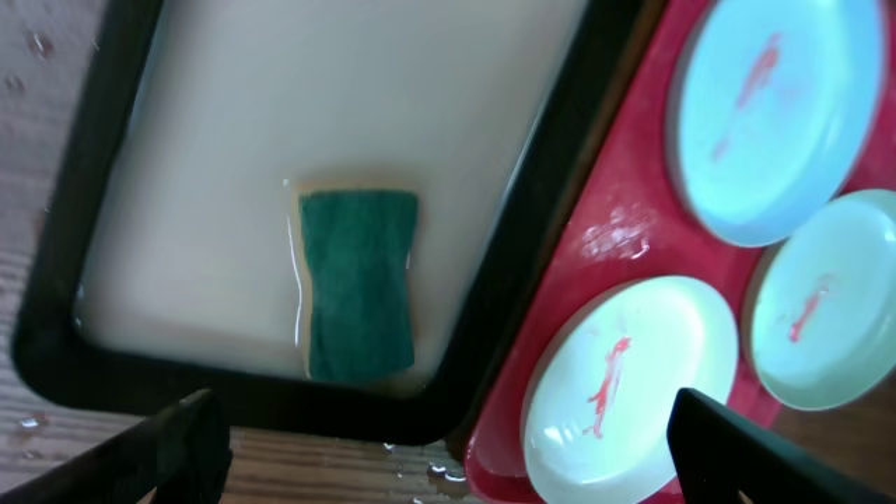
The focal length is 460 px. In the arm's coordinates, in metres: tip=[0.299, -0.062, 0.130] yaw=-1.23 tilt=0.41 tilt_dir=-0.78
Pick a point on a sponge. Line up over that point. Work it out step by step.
Sponge: at (359, 284)
Spot straight below the gripper: (342, 251)
Error right in the image: about 0.007 m
Error up in the image: about -0.017 m
Image right, in the arm's axes = (cos(yaw), sin(yaw)) = (cos(-1.23), sin(-1.23)) = (0.334, -0.942)
Image up, in the arm's axes = (-sin(yaw), cos(yaw)) = (0.942, 0.334)
Move = error right * image right + error up * image up = 0.007 * (0.334, -0.942) + (-0.017) * (0.942, 0.334) = (-0.014, -0.012) m
New position = tip + move = (0.299, -0.062) + (-0.014, -0.012) = (0.285, -0.074) m
Distance to move = sqrt((-0.014)^2 + (-0.012)^2) = 0.018 m
Already lined up (within 0.02 m)? 0.018 < 0.02, so yes
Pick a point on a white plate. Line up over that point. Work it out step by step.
White plate: at (632, 392)
Spot straight below the gripper: (342, 251)
Error right in the image: about 0.203 m
Error up in the image: about -0.129 m
Image right, in the arm's axes = (cos(yaw), sin(yaw)) = (cos(-1.23), sin(-1.23)) = (0.334, -0.942)
Image up, in the arm's axes = (-sin(yaw), cos(yaw)) = (0.942, 0.334)
Move = error right * image right + error up * image up = 0.203 * (0.334, -0.942) + (-0.129) * (0.942, 0.334) = (-0.054, -0.234) m
New position = tip + move = (0.299, -0.062) + (-0.054, -0.234) = (0.245, -0.296) m
Distance to move = sqrt((-0.054)^2 + (-0.234)^2) = 0.240 m
Already lined up (within 0.02 m)? 0.240 >= 0.02, so no
